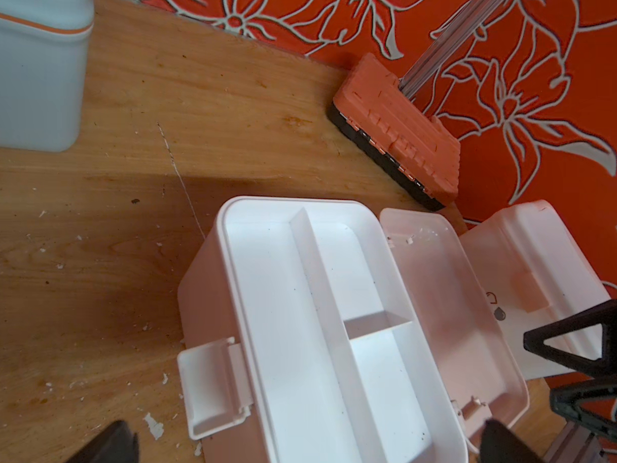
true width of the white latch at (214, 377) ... 3.9 centimeters
